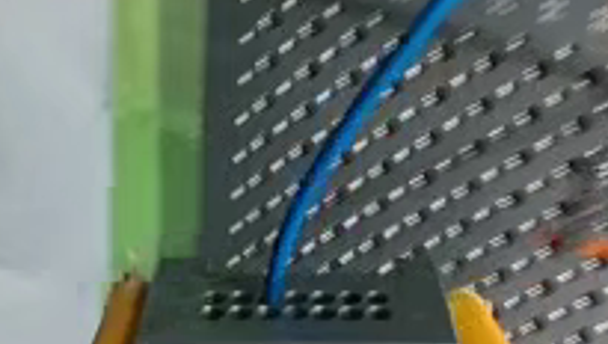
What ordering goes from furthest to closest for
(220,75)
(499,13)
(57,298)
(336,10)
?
(57,298) → (220,75) → (336,10) → (499,13)

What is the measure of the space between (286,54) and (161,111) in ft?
0.247

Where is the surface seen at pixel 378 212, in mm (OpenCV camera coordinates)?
(35, 19, 424)

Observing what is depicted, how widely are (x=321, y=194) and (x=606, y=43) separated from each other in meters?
0.145

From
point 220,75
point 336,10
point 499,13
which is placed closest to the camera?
point 499,13

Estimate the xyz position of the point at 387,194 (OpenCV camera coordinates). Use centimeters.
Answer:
(3.9, 1.0, 41.7)

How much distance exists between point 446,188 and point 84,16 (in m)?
0.196

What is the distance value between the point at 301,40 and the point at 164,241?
139mm

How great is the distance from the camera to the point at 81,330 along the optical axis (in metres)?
0.519

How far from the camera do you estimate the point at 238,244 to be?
45.6cm

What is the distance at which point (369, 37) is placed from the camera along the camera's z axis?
393mm

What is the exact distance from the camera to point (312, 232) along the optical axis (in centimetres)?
43.8

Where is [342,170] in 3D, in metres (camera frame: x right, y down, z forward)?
(0.018, -0.001, 0.421)

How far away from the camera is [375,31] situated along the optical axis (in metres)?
0.392

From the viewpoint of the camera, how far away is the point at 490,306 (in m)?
0.418

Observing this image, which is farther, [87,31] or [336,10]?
[87,31]

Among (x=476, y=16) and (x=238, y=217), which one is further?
(x=238, y=217)

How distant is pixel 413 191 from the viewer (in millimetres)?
412

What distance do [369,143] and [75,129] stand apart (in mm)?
160

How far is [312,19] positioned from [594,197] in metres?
0.144

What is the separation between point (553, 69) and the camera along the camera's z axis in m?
0.371

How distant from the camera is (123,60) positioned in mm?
442

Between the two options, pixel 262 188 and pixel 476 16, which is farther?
pixel 262 188
